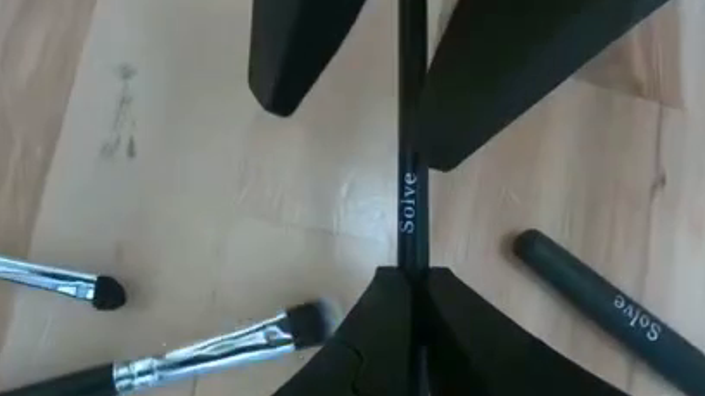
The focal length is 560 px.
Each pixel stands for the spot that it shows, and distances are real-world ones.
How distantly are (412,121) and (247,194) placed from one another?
50 millimetres

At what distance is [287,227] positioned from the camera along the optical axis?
0.143m

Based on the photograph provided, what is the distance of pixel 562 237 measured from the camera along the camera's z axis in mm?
160

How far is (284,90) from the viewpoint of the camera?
7.8cm

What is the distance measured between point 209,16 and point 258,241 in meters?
0.059

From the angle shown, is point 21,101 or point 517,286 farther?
point 517,286

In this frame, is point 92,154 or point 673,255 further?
point 673,255

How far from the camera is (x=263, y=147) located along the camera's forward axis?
14.3cm

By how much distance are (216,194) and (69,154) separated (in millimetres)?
35

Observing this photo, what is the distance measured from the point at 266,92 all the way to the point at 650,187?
0.446 feet

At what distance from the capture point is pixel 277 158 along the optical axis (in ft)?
0.471

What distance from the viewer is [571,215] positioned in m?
0.161

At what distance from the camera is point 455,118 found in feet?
0.309

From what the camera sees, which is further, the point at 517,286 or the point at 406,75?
the point at 517,286

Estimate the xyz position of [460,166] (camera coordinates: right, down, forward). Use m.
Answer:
(0.030, -0.009, 0.155)

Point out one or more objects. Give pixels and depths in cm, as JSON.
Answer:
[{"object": "thin black makeup brush", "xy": [408, 135], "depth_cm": 11.1}]

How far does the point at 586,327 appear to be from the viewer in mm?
159

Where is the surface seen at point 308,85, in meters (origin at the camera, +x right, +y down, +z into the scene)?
(-0.006, -0.016, 0.078)
